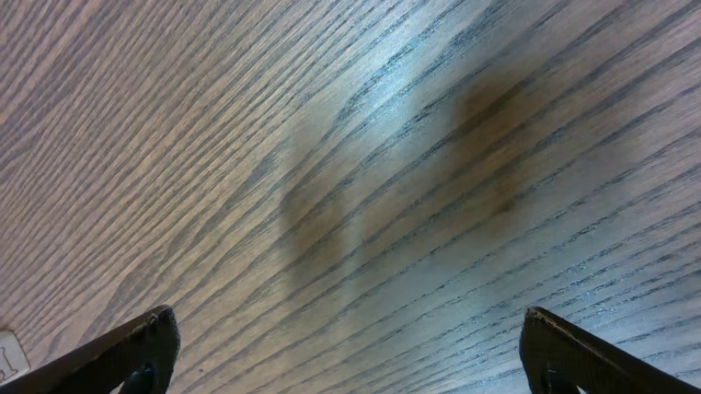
For the spot at pixel column 364, row 371 versus the spot at pixel column 78, row 259, closer to the camera is the spot at pixel column 364, row 371.
Comparing the spot at pixel column 301, row 113 and the spot at pixel column 207, row 287, the more distant object is the spot at pixel column 207, row 287.
Comparing the spot at pixel column 631, row 193 and the spot at pixel column 214, row 317, the smaller distance from the camera belongs to the spot at pixel column 631, row 193.
The straight-line distance between the spot at pixel column 207, row 287 and the spot at pixel column 364, row 371 is 8 cm.
The spot at pixel column 24, row 173 has a depth from the camera of 19 cm.
